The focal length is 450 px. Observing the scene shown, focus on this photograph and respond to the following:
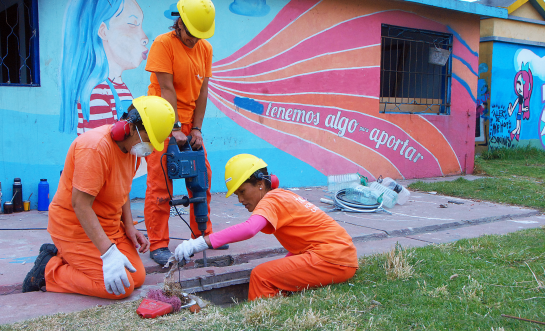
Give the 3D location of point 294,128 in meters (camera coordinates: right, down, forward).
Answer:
(0.37, -0.63, 7.68)

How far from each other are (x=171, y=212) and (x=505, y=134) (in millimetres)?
10836

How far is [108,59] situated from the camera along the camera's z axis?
19.9 feet

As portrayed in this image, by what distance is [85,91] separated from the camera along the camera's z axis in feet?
19.5

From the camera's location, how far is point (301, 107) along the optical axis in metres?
7.73

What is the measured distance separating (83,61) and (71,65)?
0.52 ft

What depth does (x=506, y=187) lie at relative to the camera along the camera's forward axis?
24.8 feet

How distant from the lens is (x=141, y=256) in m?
3.94

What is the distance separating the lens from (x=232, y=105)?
704 centimetres

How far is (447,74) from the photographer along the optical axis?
31.6ft

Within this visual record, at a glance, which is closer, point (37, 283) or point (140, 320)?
point (140, 320)

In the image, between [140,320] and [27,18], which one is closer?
[140,320]

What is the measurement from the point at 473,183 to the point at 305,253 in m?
5.94

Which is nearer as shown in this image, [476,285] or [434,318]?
[434,318]

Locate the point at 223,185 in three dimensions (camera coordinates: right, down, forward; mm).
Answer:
(-764, 311, 7049)

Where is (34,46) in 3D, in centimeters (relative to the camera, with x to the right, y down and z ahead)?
(-299, -150, 565)

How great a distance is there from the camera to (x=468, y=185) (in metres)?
7.92

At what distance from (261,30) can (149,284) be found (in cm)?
503

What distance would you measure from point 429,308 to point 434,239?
2.22 metres

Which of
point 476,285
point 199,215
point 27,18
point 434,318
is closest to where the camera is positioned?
point 434,318

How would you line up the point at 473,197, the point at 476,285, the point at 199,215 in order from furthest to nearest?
the point at 473,197 → the point at 199,215 → the point at 476,285

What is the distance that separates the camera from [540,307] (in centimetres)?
271

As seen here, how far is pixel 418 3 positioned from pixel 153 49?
669cm
